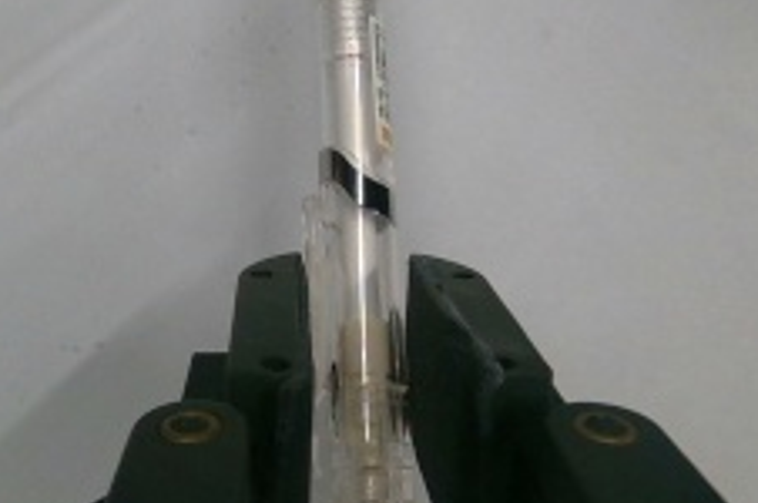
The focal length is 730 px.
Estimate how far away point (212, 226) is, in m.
0.136
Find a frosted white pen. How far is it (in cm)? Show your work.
Pixel: (357, 320)
Endpoints: (310, 260), (397, 255)
Span in pixels = sqrt((397 - 310)^2 + (260 - 255)^2) = 87 px
True span: about 1.2 cm
Distance from the camera = focal length * true span / span in pixels = 730 * 1.2 / 87 = 10.1 cm
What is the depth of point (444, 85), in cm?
15.6
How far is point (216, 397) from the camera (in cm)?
8.7
